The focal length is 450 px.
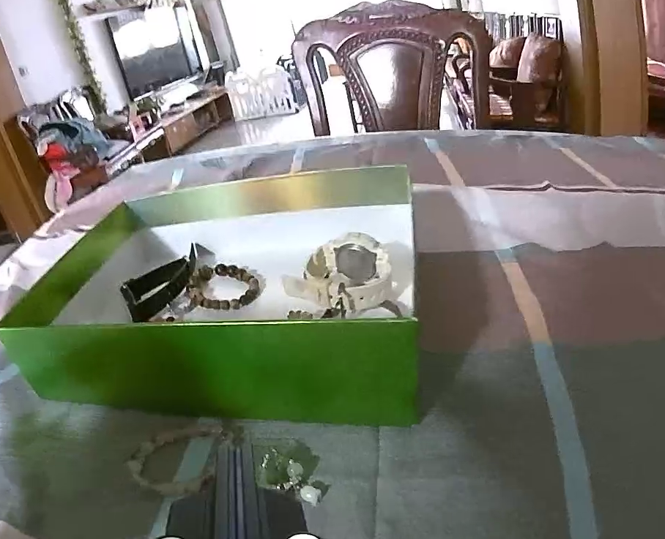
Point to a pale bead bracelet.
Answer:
(170, 461)

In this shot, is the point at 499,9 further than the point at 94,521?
Yes

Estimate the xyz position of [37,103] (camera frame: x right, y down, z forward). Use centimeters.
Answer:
(-218.2, -142.2, 281.9)

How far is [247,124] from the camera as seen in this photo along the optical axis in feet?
15.183

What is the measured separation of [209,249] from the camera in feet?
1.391

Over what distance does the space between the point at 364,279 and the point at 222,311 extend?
4.54 inches

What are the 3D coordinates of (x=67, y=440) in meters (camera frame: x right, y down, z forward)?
(-0.173, 0.111, 0.245)

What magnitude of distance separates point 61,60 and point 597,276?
411.9 cm

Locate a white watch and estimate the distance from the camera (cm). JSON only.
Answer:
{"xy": [349, 275], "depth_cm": 33.4}

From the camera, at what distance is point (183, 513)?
8.3 centimetres

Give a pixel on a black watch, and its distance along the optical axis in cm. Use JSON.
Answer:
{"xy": [155, 289], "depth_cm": 37.2}

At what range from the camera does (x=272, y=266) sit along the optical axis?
39.5 centimetres

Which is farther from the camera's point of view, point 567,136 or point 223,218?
point 567,136

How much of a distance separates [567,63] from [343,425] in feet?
8.263

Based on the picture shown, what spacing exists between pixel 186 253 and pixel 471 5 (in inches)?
228.58

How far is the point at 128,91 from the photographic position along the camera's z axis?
388.9cm

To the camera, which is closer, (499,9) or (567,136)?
(567,136)

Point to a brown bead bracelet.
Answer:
(228,289)

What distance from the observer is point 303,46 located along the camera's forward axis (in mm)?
970

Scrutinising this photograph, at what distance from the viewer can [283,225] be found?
15.82 inches

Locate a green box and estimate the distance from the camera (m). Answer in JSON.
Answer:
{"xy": [228, 366], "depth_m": 0.225}

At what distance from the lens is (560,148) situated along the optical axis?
0.599 m
